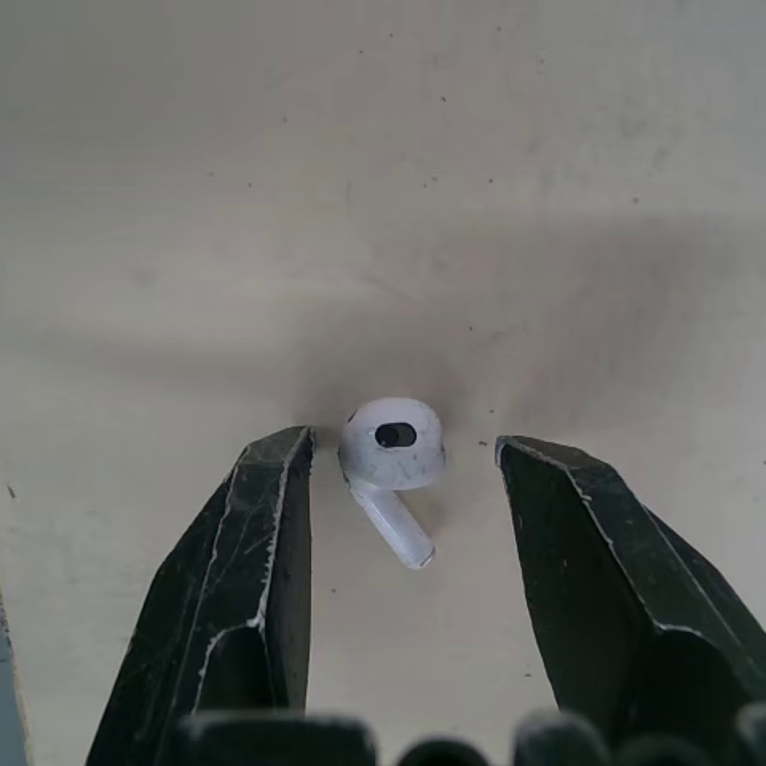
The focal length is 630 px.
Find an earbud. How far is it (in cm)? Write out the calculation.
Position in the image: (390, 452)
Edge pixels: (391, 398), (391, 548)
Span in pixels = 548 - 398 = 150 px
True span ≈ 2.5 cm
Depth = focal length · true span / span in pixels = 630 · 2.5 / 150 = 10.5 cm
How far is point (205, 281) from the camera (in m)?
0.094
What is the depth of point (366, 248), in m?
0.096
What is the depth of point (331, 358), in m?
0.099
